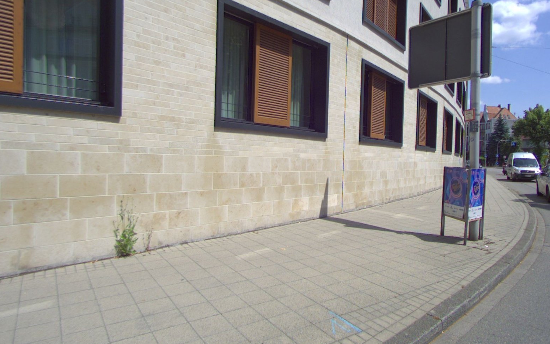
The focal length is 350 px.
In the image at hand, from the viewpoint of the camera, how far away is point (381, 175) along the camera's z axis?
1004 centimetres

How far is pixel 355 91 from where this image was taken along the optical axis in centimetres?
868

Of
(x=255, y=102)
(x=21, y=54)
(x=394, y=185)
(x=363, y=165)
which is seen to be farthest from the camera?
(x=394, y=185)

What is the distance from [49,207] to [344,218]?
5482 mm

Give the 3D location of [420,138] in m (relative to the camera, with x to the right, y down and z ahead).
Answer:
(5.61, -1.24, 13.22)

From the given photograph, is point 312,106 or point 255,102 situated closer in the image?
point 255,102

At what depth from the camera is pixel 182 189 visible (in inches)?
213

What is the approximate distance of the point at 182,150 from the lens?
5.39m

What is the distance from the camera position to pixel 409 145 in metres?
11.7

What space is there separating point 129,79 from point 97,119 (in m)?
0.67

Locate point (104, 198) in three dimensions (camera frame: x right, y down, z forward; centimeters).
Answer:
(-221, 33, 467)

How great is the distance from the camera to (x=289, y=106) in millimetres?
7189

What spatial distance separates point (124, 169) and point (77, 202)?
0.69 m

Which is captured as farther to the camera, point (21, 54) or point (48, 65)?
point (48, 65)

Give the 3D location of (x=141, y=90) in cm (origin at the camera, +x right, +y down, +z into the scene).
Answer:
(-184, -108, 492)

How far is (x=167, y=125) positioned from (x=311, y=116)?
3.72 meters

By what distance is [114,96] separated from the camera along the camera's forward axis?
183 inches

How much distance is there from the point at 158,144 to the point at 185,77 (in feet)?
3.49

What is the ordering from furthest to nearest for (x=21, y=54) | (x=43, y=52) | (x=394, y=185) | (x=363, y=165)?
(x=394, y=185) → (x=363, y=165) → (x=43, y=52) → (x=21, y=54)

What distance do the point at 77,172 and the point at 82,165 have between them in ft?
0.33

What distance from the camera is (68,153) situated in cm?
438

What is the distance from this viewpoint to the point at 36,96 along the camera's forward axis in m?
4.32

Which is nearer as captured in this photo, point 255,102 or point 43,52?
point 43,52
